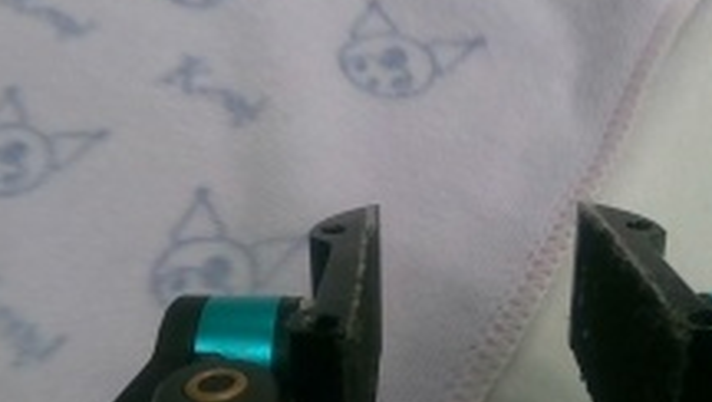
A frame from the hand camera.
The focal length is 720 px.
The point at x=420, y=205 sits 0.124 m from the camera.
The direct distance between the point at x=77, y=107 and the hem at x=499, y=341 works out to 0.087 m.
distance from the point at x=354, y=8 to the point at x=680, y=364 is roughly 0.102 m
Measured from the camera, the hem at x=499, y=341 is 0.116 m away.
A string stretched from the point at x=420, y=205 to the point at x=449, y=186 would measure 0.008 m.
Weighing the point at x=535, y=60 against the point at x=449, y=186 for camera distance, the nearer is the point at x=449, y=186.
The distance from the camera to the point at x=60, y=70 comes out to 0.142 m.
